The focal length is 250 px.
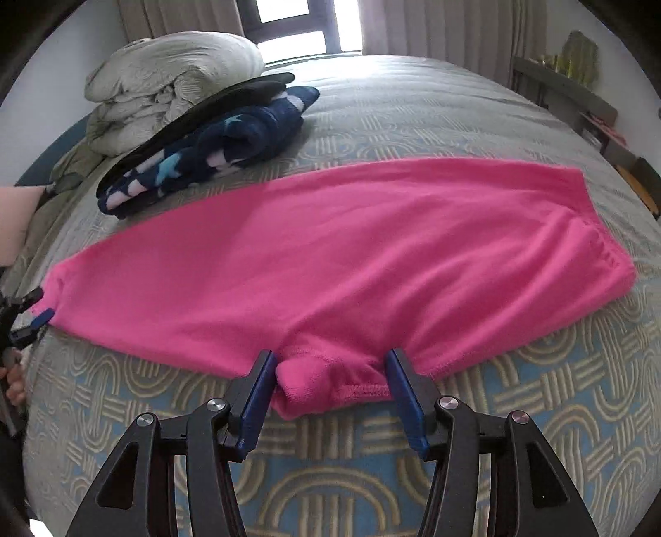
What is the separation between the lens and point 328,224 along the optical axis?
17.3 cm

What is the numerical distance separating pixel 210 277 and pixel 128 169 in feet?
0.793

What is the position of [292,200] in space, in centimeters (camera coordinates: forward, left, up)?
(20.1, 3.3, 7.4)

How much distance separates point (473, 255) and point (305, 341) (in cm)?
10.8

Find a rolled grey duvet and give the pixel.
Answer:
(172, 79)

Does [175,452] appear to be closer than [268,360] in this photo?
Yes

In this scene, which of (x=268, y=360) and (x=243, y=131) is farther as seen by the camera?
(x=243, y=131)

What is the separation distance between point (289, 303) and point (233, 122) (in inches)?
7.39

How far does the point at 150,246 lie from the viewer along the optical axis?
20.8 centimetres

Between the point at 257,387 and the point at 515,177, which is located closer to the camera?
the point at 257,387

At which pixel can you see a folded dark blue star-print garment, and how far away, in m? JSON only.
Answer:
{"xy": [207, 141], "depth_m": 0.198}

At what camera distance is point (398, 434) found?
0.099 meters

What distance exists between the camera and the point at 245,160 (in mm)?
248

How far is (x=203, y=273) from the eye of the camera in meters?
0.170

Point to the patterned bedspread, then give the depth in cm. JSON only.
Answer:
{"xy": [330, 476], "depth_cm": 9.1}

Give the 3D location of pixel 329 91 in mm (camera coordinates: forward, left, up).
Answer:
(426, 5, 429)

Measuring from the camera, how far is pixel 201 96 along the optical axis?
0.467m

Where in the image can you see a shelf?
[570,95]

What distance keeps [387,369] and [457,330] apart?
41mm

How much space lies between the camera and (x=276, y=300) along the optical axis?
141 mm

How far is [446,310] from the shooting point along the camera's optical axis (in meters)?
0.118
